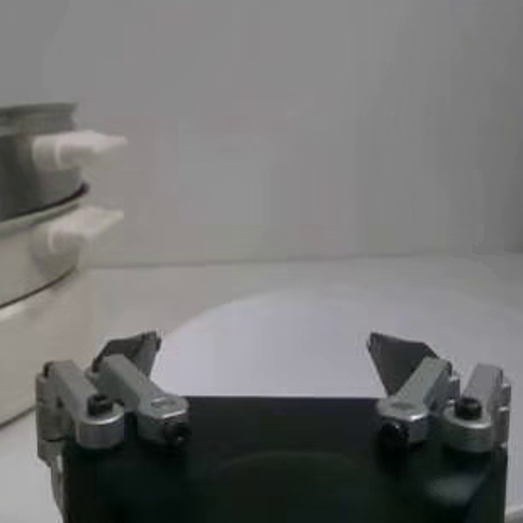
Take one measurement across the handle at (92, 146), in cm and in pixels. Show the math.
Real size ~ 6.9 cm
Endpoints: (32, 155), (127, 142)
Size in the image = sqrt((127 - 32)**2 + (155 - 142)**2) = 96 px
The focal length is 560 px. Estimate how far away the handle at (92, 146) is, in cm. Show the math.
Depth = focal length * real size / size in the image = 560 * 6.9 / 96 = 40.2 cm
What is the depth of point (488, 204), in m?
0.729
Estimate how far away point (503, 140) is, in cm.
70.8
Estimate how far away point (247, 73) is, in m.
0.700
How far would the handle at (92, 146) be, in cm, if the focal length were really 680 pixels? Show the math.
Depth = focal length * real size / size in the image = 680 * 6.9 / 96 = 48.9 cm
